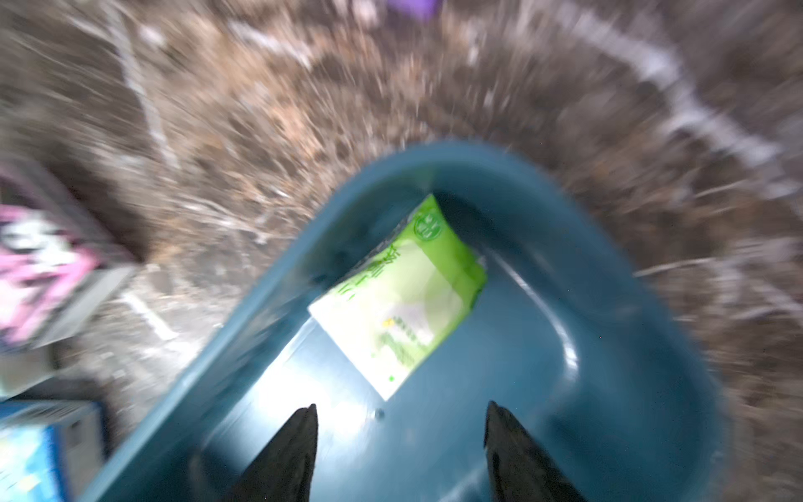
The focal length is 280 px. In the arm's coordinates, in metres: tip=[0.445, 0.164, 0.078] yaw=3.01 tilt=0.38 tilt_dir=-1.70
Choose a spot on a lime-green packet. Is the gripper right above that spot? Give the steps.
Lime-green packet: pixel (389, 314)
Spot straight below the gripper: (399, 374)
Offset right in the picture ≈ -0.004 m
Offset up in the picture ≈ 0.026 m
Picture right, in the arm's axes = (cos(yaw), sin(yaw)) = (cos(3.01), sin(3.01)) = (-0.991, 0.131)
Picture up, in the arm's axes = (-sin(yaw), cos(yaw)) = (-0.131, -0.991)
Move = offset right × picture right + offset up × picture up = -0.004 × (-0.991, 0.131) + 0.026 × (-0.131, -0.991) = (0.001, -0.026) m
Goal = tip + move = (0.445, 0.164) + (0.001, -0.026) = (0.446, 0.138) m
Length of the move = √(0.001² + (-0.026)²) = 0.026 m
Lined up (within 0.02 m)? 0.026 ≥ 0.02, so no
